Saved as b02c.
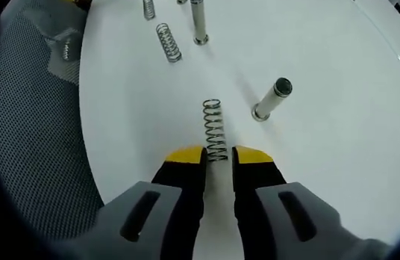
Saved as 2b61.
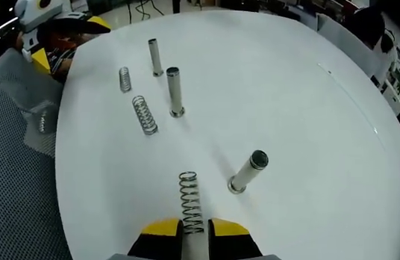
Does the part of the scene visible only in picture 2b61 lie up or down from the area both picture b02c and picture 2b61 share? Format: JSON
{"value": "up"}
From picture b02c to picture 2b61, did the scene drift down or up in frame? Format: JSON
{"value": "down"}
